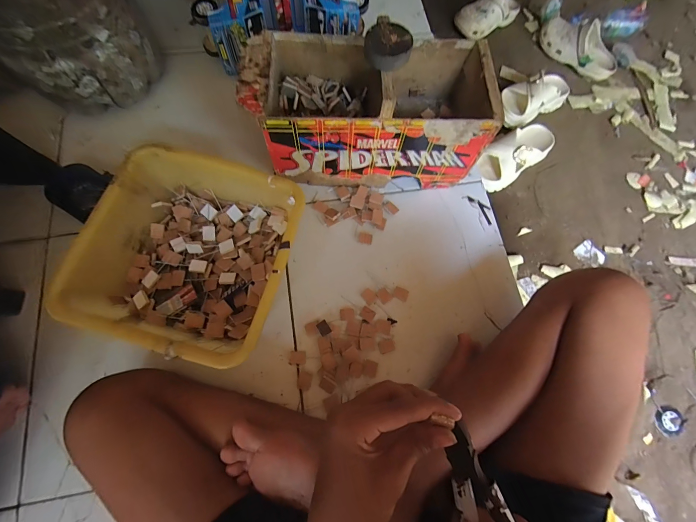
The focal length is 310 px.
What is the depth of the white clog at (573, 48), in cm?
90.3
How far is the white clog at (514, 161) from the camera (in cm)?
72.4
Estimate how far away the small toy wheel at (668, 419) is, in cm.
58.0
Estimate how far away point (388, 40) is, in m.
0.392
